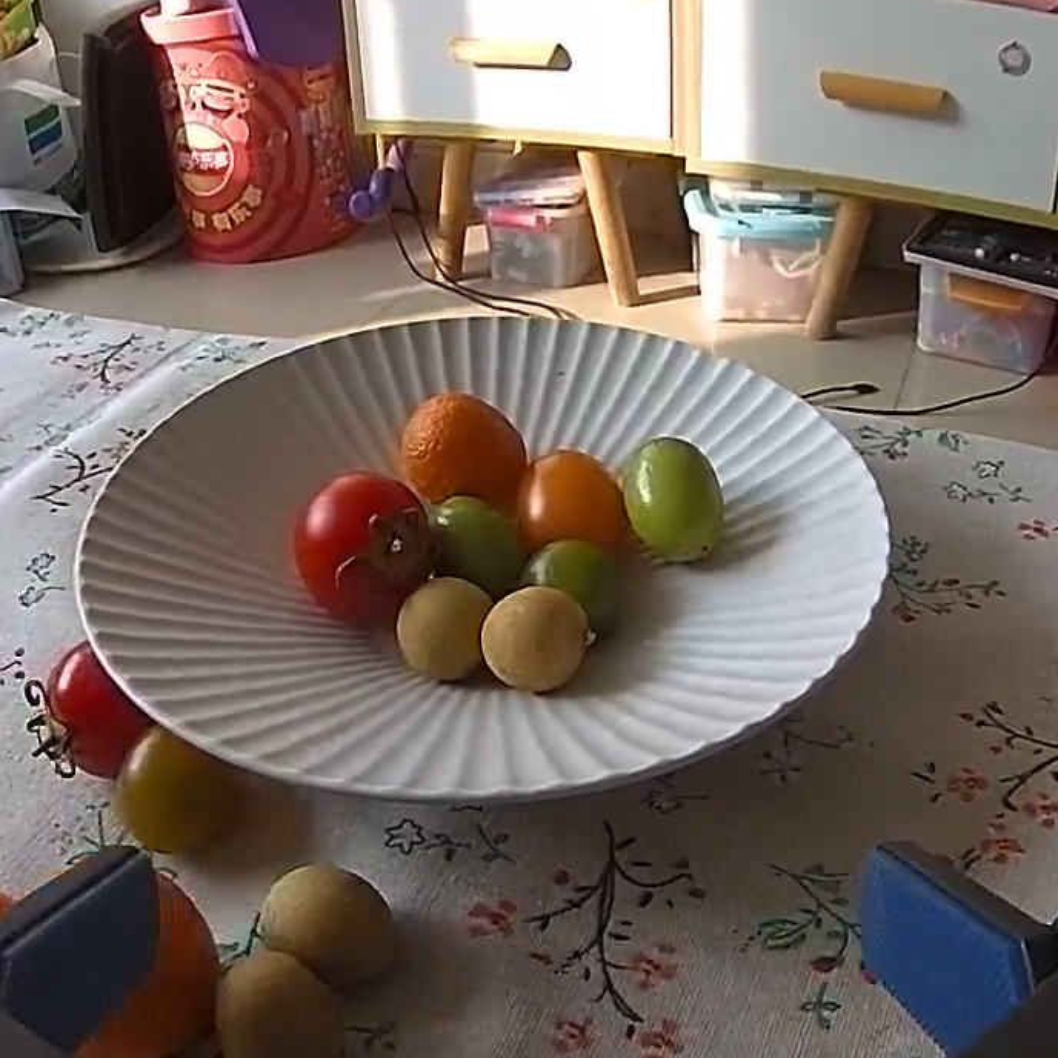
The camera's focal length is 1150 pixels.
Query: Which way along the image's horizontal axis does the red tomato near (360, 546) need to go to meet the dark olive tomato near (176, 792)? Reply with left or right. Answer in JSON.
Result: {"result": "left"}
Query: Is the red tomato near (360, 546) narrow enough for gripper fingers that max out at 6 cm? Answer in JSON.
Result: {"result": true}
Query: When the red tomato near (360, 546) is moved to the dark olive tomato near (176, 792), is the motion up or down in the image? Answer in JSON.
Result: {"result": "down"}
Query: The spot occupied by the dark olive tomato near (176, 792) is where the white ribbed plate near (211, 623) needs to end up; what move in the camera's left/right, up/down and forward/back directions gets it there? Use cm. Count left and down and forward as positive. Answer in JSON.
Result: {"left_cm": 0.0, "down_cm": 3.7, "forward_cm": -3.3}
